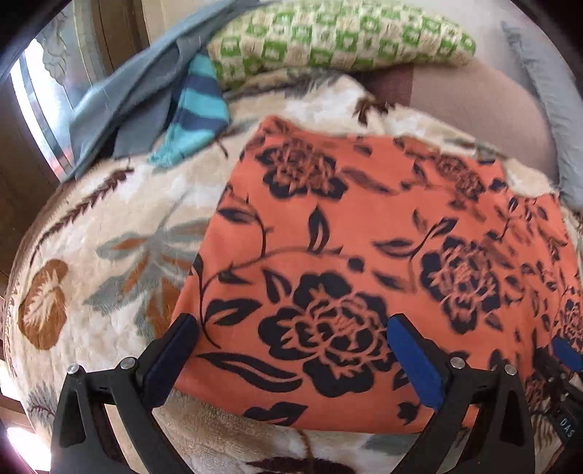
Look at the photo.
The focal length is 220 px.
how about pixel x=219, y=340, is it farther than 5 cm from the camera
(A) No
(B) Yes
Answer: B
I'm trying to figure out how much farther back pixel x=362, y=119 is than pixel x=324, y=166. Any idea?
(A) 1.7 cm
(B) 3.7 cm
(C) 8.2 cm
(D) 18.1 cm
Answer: C
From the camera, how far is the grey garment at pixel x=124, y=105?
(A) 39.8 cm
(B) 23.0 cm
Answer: B
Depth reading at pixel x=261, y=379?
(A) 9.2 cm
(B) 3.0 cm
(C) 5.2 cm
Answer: A
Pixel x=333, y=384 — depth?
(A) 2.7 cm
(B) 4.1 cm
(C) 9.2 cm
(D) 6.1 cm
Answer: C
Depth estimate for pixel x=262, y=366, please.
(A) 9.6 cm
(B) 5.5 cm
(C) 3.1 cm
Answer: A
